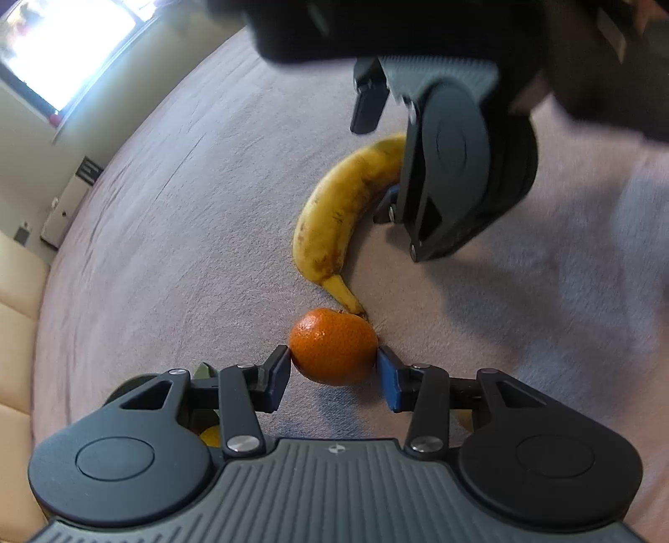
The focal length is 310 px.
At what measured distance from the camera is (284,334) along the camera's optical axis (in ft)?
0.71

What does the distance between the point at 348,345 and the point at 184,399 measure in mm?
79

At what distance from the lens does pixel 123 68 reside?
125.7 cm

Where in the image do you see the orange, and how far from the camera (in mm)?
(333,352), 139 mm

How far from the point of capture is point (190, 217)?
36.4 centimetres

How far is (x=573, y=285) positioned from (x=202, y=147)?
0.53 metres

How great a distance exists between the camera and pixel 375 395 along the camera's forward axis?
16.8 cm

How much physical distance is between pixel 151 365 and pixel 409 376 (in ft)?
0.95

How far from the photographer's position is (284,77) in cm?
42.0

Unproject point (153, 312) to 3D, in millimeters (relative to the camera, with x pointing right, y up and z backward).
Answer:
(-214, -38, -320)

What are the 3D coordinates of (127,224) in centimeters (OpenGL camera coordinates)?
(-41.1, 11.0, -50.8)

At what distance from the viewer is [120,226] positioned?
0.54 m

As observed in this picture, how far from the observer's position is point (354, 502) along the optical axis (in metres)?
0.05

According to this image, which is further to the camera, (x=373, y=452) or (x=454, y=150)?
(x=454, y=150)

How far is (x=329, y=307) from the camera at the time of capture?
20.7 cm

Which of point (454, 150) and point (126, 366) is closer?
point (454, 150)

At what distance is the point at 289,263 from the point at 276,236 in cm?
3.5

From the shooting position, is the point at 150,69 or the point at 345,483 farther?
the point at 150,69
